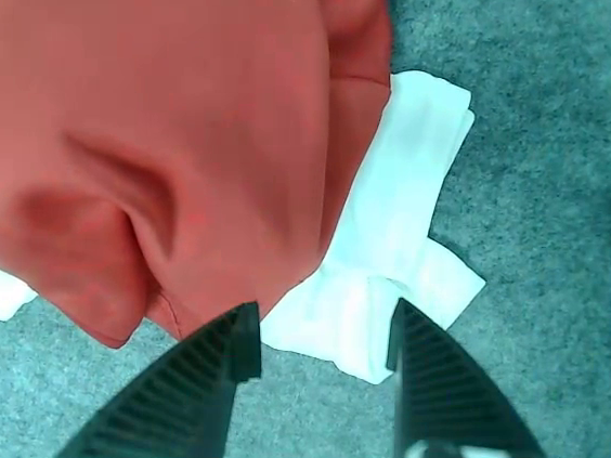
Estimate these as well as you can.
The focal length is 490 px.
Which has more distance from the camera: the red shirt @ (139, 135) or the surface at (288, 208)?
The surface at (288, 208)
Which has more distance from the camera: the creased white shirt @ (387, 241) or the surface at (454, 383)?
The creased white shirt @ (387, 241)
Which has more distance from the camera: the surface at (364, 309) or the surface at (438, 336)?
The surface at (364, 309)
